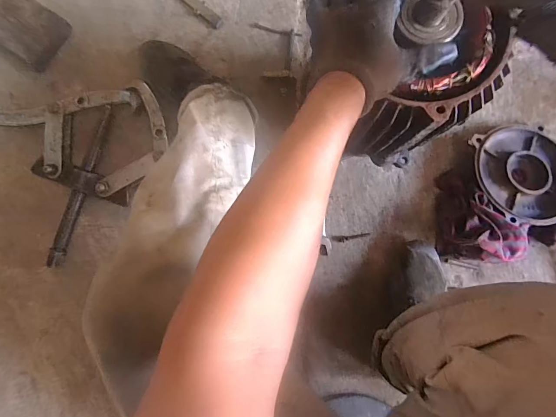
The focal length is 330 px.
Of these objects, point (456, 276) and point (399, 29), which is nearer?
point (399, 29)

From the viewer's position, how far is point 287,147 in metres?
0.263

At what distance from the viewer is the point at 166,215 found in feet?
1.220

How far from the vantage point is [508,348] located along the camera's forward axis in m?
0.218

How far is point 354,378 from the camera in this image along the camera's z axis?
0.630 meters

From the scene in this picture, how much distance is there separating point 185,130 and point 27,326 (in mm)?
516

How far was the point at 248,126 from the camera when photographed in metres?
0.566

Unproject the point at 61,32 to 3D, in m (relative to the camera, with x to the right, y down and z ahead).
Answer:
(-0.446, -0.364, 0.654)

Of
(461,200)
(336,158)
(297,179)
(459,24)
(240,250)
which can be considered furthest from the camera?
(461,200)

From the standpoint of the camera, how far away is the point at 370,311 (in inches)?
25.15

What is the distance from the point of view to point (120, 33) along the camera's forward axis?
667 millimetres

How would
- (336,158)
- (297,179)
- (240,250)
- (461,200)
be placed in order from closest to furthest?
(240,250) < (297,179) < (336,158) < (461,200)

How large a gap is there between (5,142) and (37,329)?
15.22 inches

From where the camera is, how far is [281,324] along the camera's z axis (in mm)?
231

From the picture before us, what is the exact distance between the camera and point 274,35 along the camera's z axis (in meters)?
0.666

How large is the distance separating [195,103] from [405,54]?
318 millimetres

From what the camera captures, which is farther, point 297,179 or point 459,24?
point 459,24

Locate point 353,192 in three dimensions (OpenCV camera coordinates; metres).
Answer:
(0.147, -0.034, 0.644)

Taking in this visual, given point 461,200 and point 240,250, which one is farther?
point 461,200

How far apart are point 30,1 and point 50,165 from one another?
13.89 inches

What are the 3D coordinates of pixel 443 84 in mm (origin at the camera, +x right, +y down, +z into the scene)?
(178, -134, 349)

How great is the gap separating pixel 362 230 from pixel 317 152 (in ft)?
1.318

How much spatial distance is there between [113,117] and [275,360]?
59.2cm
